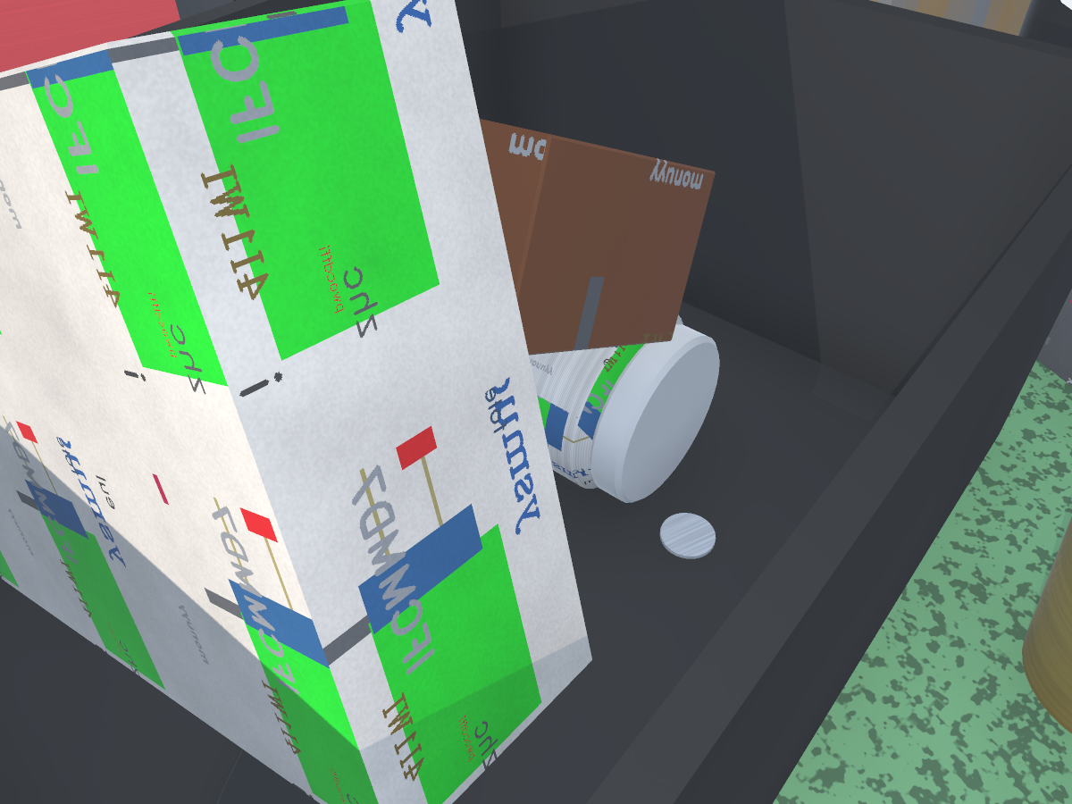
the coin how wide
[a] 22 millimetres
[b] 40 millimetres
a
